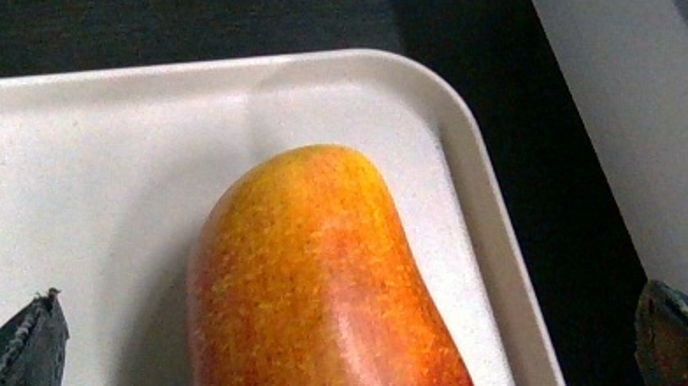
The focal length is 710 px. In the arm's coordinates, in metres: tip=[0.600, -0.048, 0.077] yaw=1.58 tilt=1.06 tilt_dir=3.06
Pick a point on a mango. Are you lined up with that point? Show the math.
Mango: at (330, 358)
Where the gripper would land if lowered straight down: (314, 364)
Offset right in the image ≈ 0.003 m
Offset up in the image ≈ 0.001 m
Image right, in the arm's axes = (cos(yaw), sin(yaw)) = (cos(1.58), sin(1.58)) = (-0.009, 1.000)
Image up, in the arm's axes = (-sin(yaw), cos(yaw)) = (-1.000, -0.009)
Move = offset right × image right + offset up × image up = 0.003 × (-0.009, 1.000) + 0.001 × (-1.000, -0.009) = (-0.001, 0.003) m
Target = tip + move = (0.600, -0.048) + (-0.001, 0.003) = (0.599, -0.045) m
Length of the move = √((-0.001)² + 0.003²) = 0.003 m
Lined up (within 0.02 m)? 0.003 < 0.02, so yes
